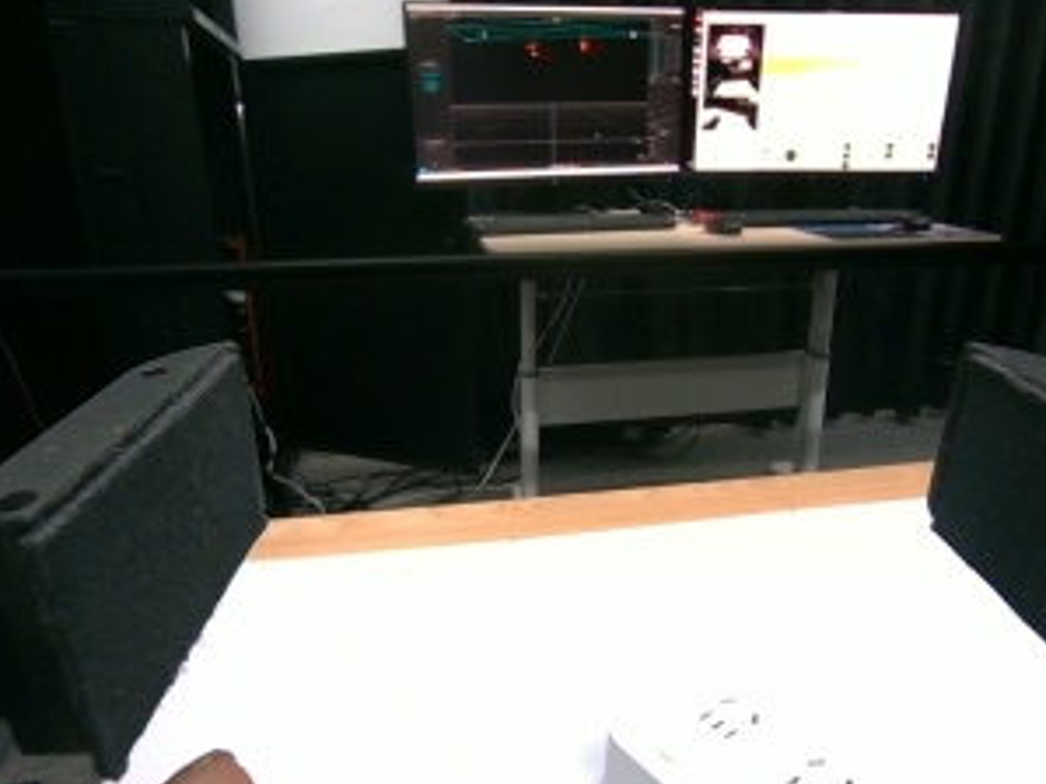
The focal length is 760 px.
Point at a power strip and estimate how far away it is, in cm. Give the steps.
Pixel: (715, 768)
Opposite edges: (606, 763), (844, 763)
Span in the image = 844 − 606 = 238 px
True span ≈ 9.1 cm
Depth = focal length × true span ÷ span in the image = 760 × 9.1 ÷ 238 = 29.1 cm
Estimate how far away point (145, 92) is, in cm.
136.7
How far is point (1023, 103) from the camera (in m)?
2.293
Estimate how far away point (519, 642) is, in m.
0.411
